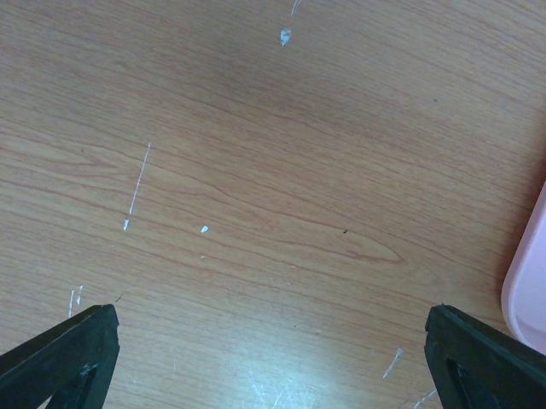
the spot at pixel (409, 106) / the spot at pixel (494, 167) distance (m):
0.059
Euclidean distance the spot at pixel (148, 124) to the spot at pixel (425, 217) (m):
0.155
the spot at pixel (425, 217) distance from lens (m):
0.182
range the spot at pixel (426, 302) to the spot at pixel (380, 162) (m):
0.083
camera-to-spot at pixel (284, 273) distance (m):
0.179
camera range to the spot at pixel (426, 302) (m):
0.185
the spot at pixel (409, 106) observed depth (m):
0.176
